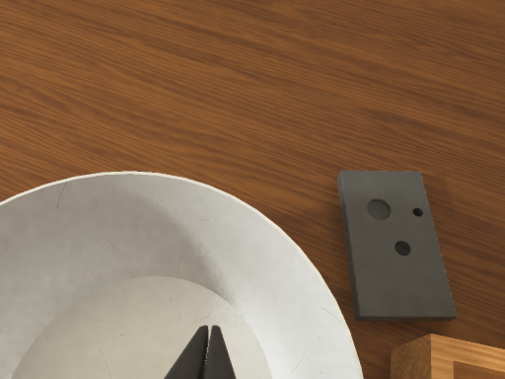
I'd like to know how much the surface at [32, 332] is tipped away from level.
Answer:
52 degrees
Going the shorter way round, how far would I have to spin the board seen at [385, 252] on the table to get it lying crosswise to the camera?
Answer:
90 degrees
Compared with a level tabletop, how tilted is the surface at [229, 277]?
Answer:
58 degrees
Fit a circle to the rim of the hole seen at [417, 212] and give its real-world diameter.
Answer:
6 mm
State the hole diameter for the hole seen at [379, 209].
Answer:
14 mm
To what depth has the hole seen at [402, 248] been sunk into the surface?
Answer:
7 mm
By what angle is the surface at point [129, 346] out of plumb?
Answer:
90 degrees
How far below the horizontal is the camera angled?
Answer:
60 degrees
